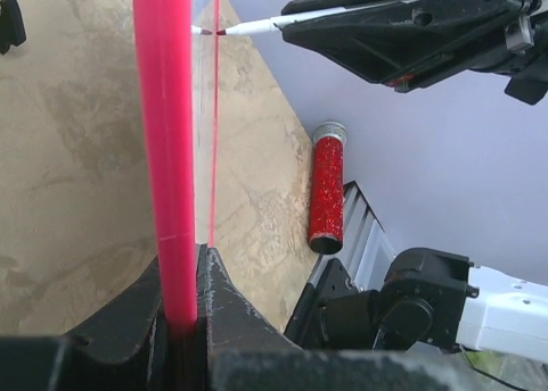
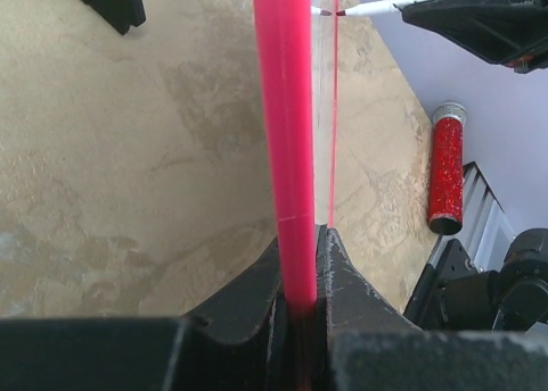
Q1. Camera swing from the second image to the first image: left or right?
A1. Right

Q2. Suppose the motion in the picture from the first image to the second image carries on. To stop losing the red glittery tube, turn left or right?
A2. Right

